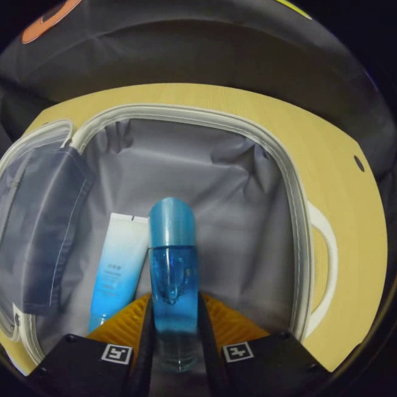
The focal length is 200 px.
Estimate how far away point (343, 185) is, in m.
0.239
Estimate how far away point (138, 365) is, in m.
0.066
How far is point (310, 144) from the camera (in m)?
0.276
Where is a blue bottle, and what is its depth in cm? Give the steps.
Position in the image: (173, 261)
Edges: (152, 286), (198, 283)
Size in pixels = sqrt((198 - 152)^2 + (286 - 283)^2) = 46 px
Actual size: about 3.0 cm
Depth = focal length * actual size / size in pixels = 200 * 3.0 / 46 = 13.0 cm
